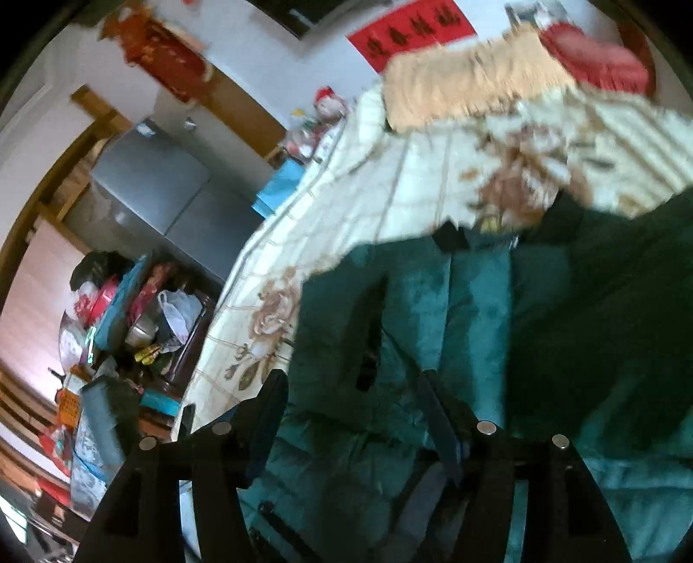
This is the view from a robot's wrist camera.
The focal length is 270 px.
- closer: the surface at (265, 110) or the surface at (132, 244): The surface at (265, 110)
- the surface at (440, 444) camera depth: 81 millimetres
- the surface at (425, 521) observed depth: 135 millimetres
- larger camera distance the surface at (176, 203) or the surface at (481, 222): The surface at (176, 203)
